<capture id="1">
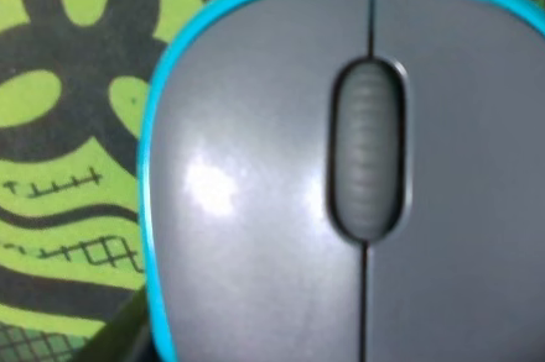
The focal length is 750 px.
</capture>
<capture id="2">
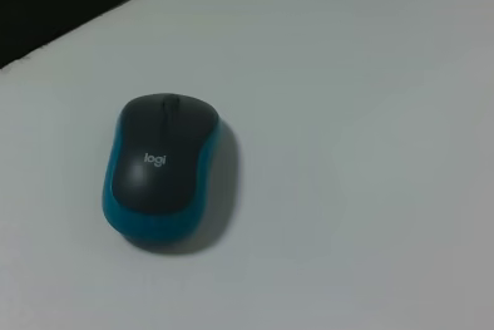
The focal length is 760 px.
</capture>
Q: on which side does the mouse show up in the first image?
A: Right.
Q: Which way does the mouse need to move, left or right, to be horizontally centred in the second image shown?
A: Right.
